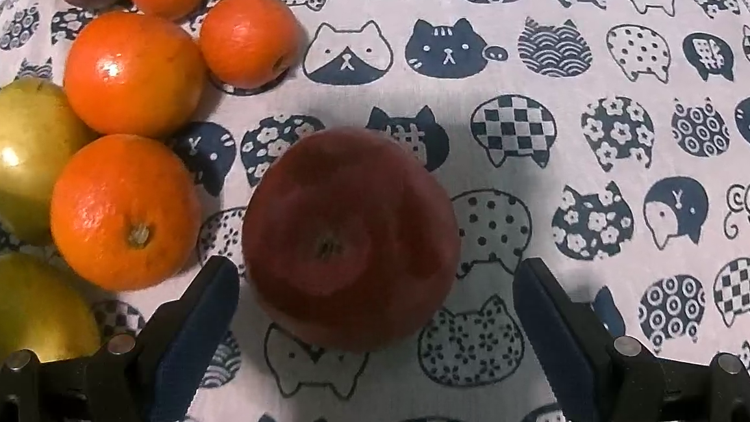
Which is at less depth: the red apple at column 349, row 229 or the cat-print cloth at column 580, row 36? The red apple is in front.
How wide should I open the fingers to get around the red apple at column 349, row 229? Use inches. Roughly 2.6 in.
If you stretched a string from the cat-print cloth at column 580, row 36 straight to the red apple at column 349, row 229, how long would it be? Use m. Around 0.160 m, point to point.
